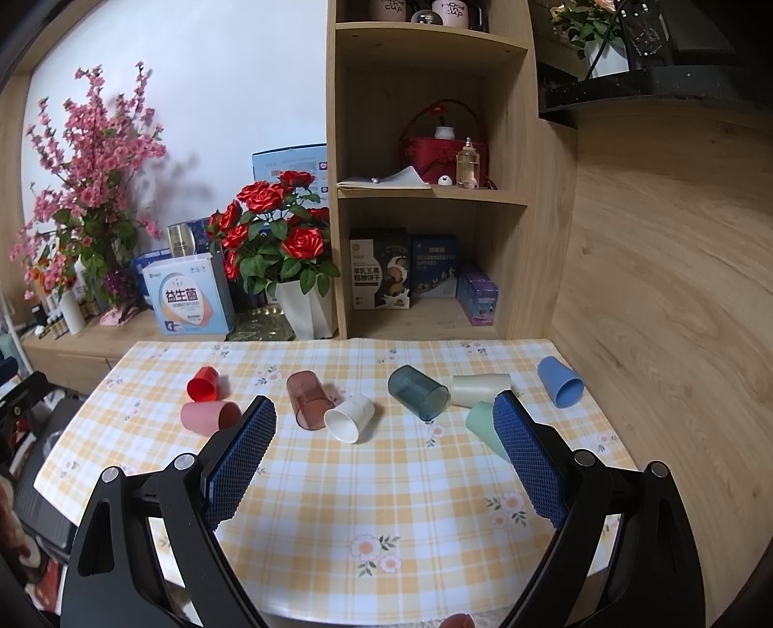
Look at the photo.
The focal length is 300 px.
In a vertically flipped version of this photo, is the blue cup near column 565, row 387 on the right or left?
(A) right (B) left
(A) right
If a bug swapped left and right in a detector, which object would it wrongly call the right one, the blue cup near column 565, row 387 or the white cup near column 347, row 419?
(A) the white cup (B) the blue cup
(A) the white cup
